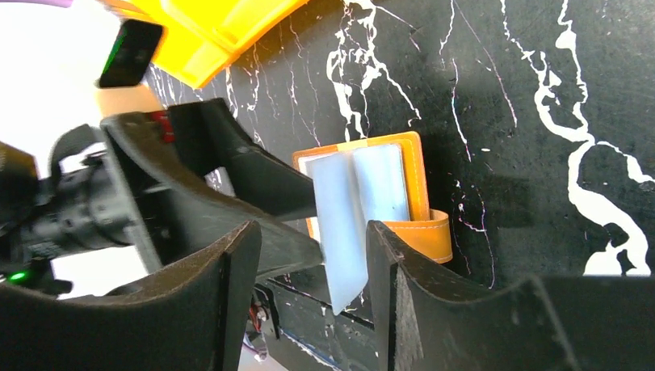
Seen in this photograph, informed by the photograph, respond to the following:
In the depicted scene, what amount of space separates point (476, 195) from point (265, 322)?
14.82 inches

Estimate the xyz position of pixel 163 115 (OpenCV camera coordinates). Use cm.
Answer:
(-9.9, -4.2, 21.1)

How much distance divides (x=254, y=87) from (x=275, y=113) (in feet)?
0.149

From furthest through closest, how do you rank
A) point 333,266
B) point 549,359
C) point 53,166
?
point 53,166 > point 333,266 > point 549,359

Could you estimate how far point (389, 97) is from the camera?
21.9 centimetres

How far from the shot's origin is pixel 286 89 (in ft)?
1.010

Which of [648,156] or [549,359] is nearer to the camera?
[549,359]

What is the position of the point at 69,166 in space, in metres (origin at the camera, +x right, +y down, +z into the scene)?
(-0.165, -0.012, 0.222)

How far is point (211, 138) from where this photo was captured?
9.89 inches

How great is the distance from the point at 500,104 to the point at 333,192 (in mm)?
93

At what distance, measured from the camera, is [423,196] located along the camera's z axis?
181mm

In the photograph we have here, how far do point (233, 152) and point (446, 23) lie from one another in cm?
15.9

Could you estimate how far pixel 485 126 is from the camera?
0.175 m

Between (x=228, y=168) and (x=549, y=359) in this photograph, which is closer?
(x=549, y=359)

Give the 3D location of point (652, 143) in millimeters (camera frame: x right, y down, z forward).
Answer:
(119, -15, 126)

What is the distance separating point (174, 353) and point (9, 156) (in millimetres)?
197

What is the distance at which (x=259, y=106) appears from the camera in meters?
0.353

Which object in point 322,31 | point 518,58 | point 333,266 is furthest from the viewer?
point 322,31

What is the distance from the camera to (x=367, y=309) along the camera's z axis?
11.29 inches

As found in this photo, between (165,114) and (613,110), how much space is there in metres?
0.224

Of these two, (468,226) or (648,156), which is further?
(468,226)

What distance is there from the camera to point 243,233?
4.86 inches

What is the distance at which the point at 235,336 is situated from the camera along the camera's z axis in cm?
10.3
